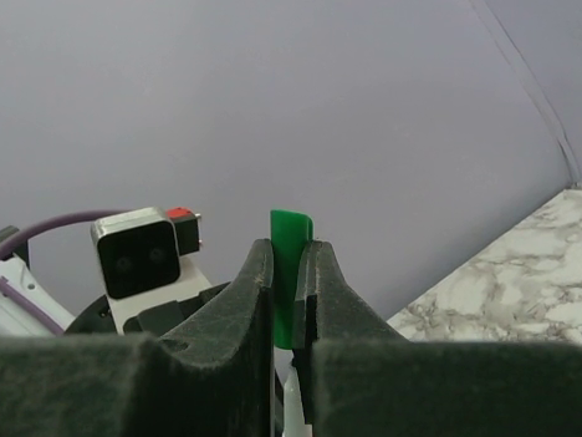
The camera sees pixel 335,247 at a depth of 32 inches.
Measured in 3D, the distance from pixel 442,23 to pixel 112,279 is 29 inches.
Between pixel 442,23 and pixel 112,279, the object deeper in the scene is pixel 442,23.
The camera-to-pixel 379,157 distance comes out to 32 inches.
